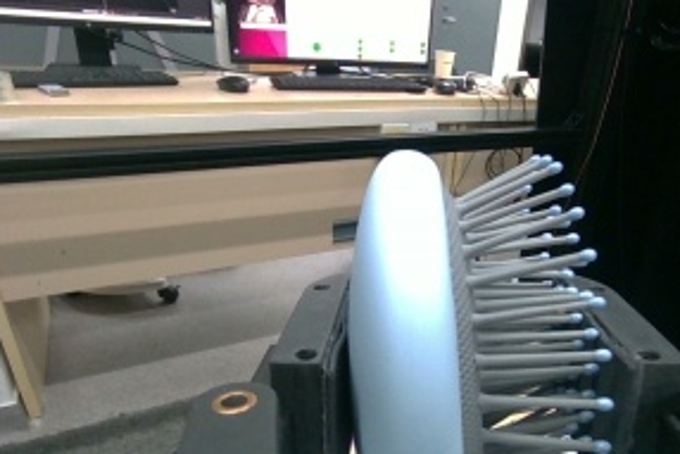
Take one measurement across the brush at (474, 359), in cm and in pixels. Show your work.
True span ≈ 4.2 cm
Edge pixels: (349, 364), (610, 354)
Span in pixels = sqrt((610 - 349)^2 + (364 - 354)^2) = 261 px
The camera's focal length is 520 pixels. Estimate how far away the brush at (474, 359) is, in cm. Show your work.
Distance = focal length * true span / span in pixels = 520 * 4.2 / 261 = 8.4 cm
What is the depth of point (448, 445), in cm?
7.1
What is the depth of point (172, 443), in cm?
124.4
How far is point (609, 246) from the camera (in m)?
1.419
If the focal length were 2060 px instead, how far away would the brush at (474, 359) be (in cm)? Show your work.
Distance = focal length * true span / span in pixels = 2060 * 4.2 / 261 = 33.1 cm
